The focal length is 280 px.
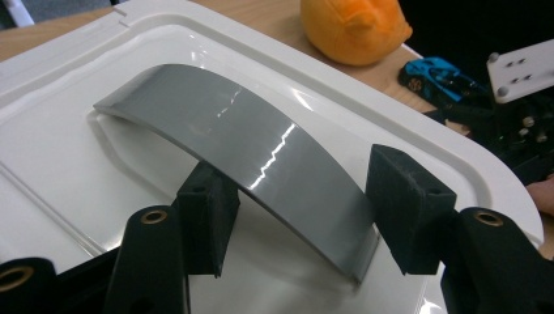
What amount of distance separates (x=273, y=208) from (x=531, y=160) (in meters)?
0.245

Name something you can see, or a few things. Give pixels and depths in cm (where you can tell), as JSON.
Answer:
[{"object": "orange plush toy", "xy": [353, 30], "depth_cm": 32.9}, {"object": "grey handle", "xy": [248, 162], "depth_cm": 8.3}, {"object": "white lid", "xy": [79, 151]}]

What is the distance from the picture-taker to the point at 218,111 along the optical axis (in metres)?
0.088

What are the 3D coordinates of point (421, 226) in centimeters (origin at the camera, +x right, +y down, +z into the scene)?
(3.9, 1.9, 7.7)

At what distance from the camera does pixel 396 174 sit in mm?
88

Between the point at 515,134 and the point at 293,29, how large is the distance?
1.055 feet

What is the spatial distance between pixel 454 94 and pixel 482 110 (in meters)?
0.080

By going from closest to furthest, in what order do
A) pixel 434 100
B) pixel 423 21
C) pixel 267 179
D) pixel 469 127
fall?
pixel 267 179
pixel 469 127
pixel 434 100
pixel 423 21

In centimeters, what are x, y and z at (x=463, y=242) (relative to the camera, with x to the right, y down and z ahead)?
(4.3, 2.0, 6.6)

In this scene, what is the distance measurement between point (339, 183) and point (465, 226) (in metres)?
0.038

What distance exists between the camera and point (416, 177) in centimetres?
8.3

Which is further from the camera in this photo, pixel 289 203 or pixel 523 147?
pixel 523 147

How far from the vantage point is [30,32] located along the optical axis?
0.372 meters

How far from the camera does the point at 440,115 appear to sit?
0.996ft

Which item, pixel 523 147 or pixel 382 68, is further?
pixel 382 68

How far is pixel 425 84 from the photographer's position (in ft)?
1.204

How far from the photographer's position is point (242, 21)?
43.6 cm

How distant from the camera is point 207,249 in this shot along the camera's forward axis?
74 millimetres
